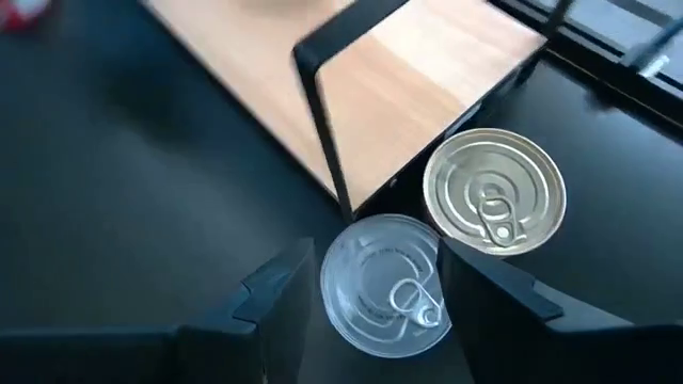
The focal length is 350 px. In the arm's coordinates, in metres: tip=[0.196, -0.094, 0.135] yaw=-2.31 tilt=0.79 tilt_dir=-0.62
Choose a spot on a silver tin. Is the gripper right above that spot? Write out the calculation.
Silver tin: at (385, 283)
Spot straight below the gripper: (387, 298)
Gap right in the picture: about -0.002 m
Gap up in the picture: about 0.009 m
Picture right, in the arm's axes = (cos(yaw), sin(yaw)) = (cos(-2.31), sin(-2.31)) = (-0.674, -0.739)
Picture up, in the arm's axes = (-sin(yaw), cos(yaw)) = (0.739, -0.674)
Move = gap right * picture right + gap up * picture up = -0.002 * (-0.674, -0.739) + 0.009 * (0.739, -0.674) = (0.008, -0.005) m
Target = tip + move = (0.196, -0.094) + (0.008, -0.005) = (0.204, -0.099) m
Length of the move = sqrt(0.008^2 + (-0.005)^2) = 0.009 m
Lined up (within 0.02 m)? 0.009 < 0.02, so yes
